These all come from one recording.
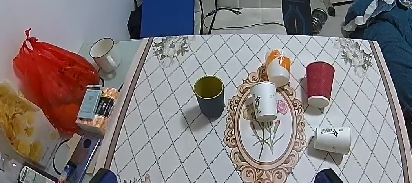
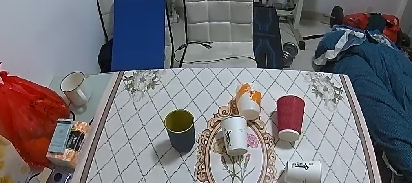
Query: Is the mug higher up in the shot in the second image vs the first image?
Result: no
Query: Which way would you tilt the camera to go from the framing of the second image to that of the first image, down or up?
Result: down
